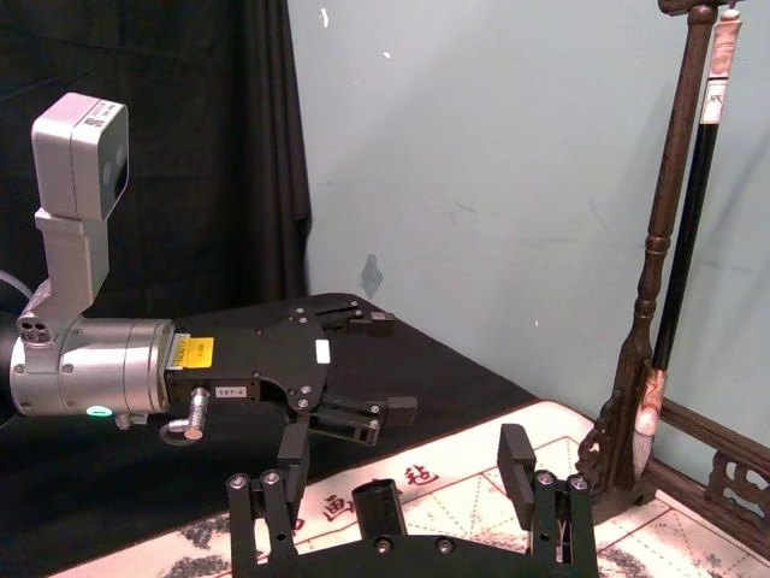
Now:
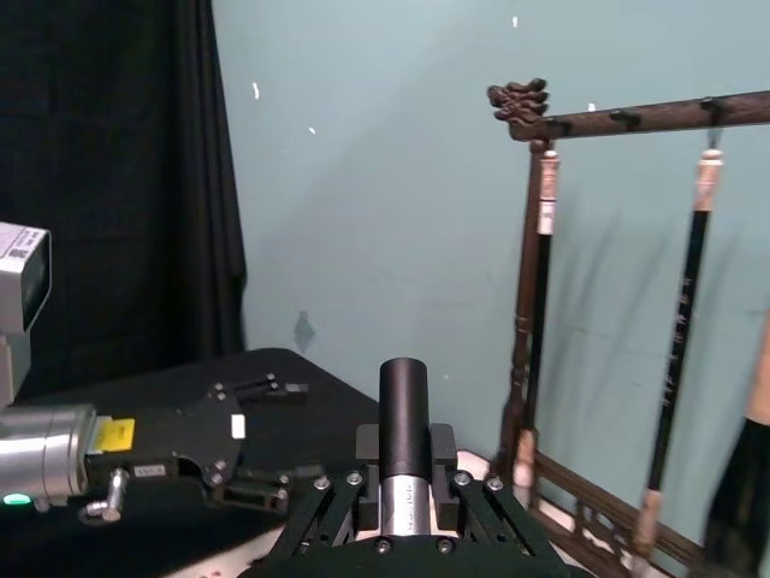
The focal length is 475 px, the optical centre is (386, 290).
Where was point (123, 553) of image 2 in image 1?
[199, 480]
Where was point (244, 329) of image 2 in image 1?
[308, 275]
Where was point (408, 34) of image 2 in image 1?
out of view
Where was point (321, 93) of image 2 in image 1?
[400, 9]
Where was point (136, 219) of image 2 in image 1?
[203, 159]
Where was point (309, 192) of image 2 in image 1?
[383, 123]
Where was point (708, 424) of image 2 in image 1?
out of view
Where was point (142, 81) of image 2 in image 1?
[208, 10]
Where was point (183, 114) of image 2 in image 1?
[249, 46]
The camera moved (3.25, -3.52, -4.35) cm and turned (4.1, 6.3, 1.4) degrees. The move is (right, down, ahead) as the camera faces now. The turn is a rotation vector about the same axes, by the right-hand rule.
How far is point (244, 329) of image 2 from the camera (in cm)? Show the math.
Same point in image 1: (308, 275)
Lens distortion: small
Without the rotation = (308, 275) rotated by (-4.1, -6.3, -1.4) degrees = (253, 312)
Parallax in y = 312 - 329 = -17 px
Pixels from centre = 312 - 290 = 22 px
Depth = (focal length * move down - pixels from centre * move ahead) / parallax = (475 * (-3.52) - 22 * (-4.35)) / (-17) = (-1672 - (-95.7)) / (-17) = -1576.3 / (-17) = 92.7 cm
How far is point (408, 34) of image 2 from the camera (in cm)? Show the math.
Same point in image 1: out of view, so can't triangulate
Estimated depth: about 52.3 cm
